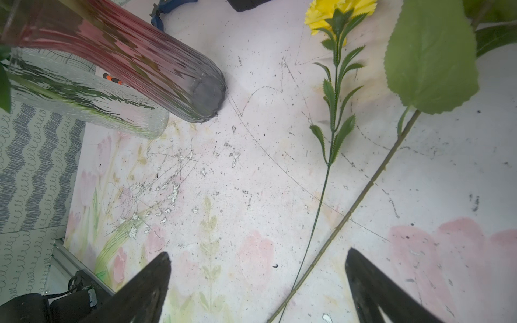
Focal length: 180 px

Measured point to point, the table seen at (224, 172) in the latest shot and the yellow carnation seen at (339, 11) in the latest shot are 9 inches apart.
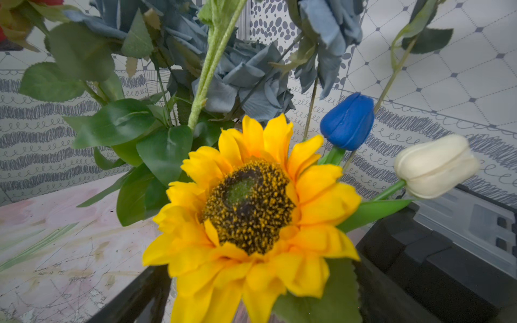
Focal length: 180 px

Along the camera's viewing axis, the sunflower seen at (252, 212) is 3 inches out.
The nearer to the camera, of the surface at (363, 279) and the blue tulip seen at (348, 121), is the surface at (363, 279).
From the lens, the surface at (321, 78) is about 6 inches away.
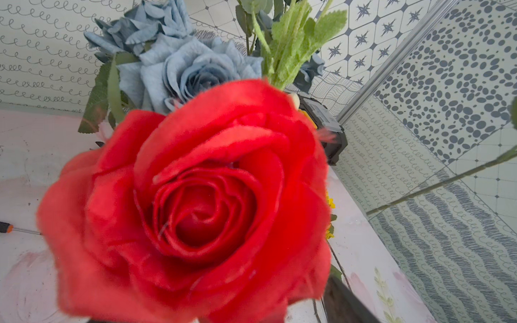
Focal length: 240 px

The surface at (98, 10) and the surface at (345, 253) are 30 inches apart.
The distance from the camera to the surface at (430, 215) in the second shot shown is 9 inches.
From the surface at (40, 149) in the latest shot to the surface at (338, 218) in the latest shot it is 30 inches.
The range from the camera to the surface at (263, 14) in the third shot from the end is 12 inches.
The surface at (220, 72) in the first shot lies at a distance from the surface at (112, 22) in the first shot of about 6 inches.
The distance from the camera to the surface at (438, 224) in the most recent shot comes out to 30 inches.
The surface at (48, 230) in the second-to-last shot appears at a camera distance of 14 inches.
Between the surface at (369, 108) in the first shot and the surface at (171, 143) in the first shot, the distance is 13 inches.
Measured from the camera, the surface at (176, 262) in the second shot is 3 inches away.
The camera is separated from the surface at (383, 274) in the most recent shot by 28 inches.
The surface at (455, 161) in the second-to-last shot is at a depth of 4 inches.
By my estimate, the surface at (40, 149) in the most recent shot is 16 inches from the camera.
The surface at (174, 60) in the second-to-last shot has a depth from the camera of 7 inches.
